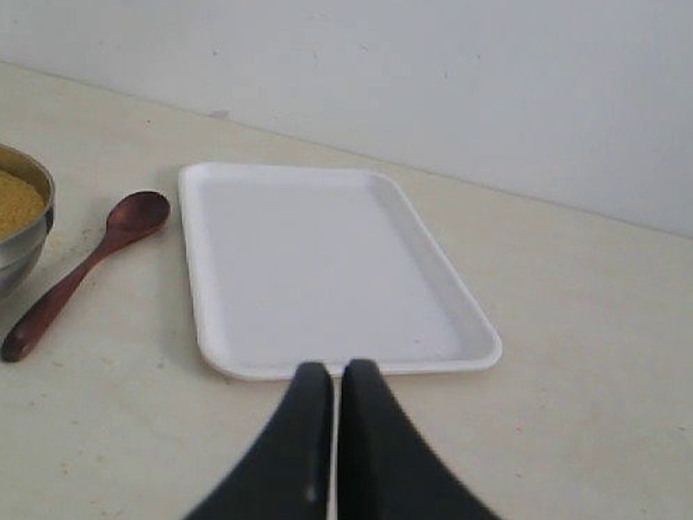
To be level with the tray at pixel (x=315, y=262), the gripper must still advance three hundred seventy millimetres.
Compared with the jaws, the spoon at pixel (x=139, y=216) is off to the left.
In this image, the tray at pixel (x=315, y=262) sits on the gripper's left.
